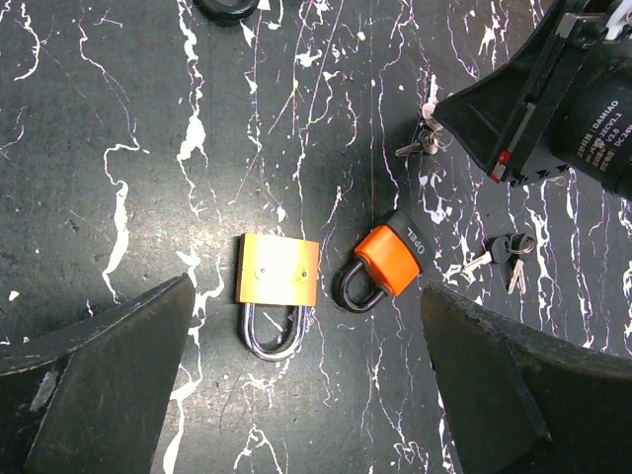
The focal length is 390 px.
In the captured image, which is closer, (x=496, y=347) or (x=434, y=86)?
(x=496, y=347)

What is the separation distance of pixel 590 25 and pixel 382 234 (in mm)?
146

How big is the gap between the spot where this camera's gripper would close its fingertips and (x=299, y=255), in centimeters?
8.1

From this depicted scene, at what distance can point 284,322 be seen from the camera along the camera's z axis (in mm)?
238

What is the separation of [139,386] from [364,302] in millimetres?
175

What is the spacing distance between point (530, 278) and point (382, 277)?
18.1cm

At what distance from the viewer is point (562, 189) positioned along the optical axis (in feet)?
1.26

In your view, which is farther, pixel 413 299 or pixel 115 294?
pixel 413 299

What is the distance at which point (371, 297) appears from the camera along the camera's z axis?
0.26 meters

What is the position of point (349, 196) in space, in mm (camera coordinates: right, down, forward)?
(28, -30, 268)

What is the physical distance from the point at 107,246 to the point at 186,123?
81 mm

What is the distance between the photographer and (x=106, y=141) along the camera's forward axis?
0.665 feet

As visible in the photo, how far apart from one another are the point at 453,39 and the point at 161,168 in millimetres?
275

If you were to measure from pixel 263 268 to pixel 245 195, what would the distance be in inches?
1.87

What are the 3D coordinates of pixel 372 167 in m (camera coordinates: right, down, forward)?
(0.046, -0.052, 0.280)

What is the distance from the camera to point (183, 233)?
0.22 metres

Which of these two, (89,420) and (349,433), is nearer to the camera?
(89,420)

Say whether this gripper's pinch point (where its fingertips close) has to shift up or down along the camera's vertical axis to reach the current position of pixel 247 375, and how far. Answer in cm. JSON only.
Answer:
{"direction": "down", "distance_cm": 6.0}

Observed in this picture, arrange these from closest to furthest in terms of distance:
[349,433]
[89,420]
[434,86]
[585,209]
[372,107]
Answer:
[89,420], [349,433], [372,107], [434,86], [585,209]

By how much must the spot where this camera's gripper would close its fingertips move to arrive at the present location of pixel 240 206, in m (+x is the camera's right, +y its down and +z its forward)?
(-0.039, -0.038, 0.083)

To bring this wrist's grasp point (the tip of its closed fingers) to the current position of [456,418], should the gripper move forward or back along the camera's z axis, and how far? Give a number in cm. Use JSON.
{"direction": "back", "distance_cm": 3.8}

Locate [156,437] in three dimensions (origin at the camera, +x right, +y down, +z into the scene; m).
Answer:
(-0.047, 0.061, 0.118)

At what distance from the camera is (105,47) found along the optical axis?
0.21m

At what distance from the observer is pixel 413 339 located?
28.2cm

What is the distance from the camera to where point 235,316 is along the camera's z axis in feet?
0.74

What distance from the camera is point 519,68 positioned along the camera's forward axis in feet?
0.71

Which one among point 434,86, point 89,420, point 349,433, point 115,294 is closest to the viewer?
point 89,420
